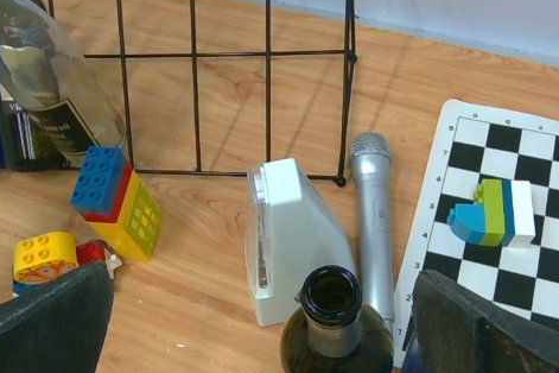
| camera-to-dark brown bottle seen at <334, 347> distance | 270 mm. |
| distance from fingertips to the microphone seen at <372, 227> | 394 mm. |
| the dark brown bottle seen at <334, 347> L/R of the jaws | Right. |
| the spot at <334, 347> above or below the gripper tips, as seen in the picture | Below. |
